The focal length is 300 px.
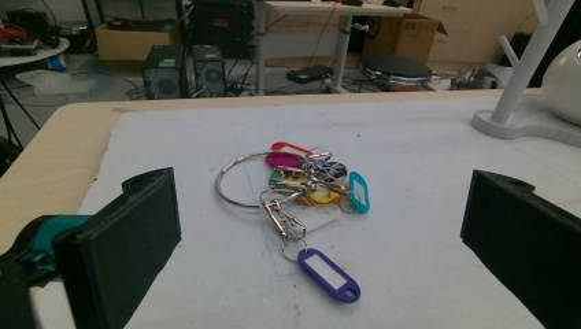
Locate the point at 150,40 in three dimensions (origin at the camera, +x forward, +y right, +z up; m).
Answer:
(2.123, -1.010, 0.891)

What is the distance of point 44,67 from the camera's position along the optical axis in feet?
6.973

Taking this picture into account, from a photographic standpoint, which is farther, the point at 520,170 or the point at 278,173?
the point at 520,170

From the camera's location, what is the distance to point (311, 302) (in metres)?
0.184

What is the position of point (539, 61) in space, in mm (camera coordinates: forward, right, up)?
(343, 289, 120)

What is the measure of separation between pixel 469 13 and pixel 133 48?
2.760m

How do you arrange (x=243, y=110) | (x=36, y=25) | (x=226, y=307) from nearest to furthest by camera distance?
(x=226, y=307) < (x=243, y=110) < (x=36, y=25)

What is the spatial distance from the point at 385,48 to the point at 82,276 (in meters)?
2.642

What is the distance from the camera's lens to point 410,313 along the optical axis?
0.600ft

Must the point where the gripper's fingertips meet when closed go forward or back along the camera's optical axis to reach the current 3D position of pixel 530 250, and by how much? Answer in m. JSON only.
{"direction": "back", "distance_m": 0.046}

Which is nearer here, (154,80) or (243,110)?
(243,110)

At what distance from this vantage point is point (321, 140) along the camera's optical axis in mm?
348

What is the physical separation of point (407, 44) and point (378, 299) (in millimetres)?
2483

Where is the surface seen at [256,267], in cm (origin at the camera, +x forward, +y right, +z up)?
(20.0, -2.3, -7.0)

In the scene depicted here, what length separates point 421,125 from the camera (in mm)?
402

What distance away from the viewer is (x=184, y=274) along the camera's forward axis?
0.191 metres

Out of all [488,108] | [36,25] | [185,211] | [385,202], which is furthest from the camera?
[36,25]

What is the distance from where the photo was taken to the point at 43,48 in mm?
2140

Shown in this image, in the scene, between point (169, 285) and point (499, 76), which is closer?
point (169, 285)

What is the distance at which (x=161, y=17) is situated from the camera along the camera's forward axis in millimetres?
2671

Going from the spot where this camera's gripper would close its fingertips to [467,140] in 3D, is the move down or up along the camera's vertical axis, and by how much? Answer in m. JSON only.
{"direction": "up", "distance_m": 0.038}

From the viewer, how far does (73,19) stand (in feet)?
8.340

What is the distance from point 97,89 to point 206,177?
83.84 inches

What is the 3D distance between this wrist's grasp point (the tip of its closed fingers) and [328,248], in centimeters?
12.0

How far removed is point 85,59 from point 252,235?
9.418 ft

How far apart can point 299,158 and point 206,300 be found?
0.155m

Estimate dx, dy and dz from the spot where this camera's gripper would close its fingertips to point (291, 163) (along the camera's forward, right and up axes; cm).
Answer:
(17.4, -0.9, 0.8)
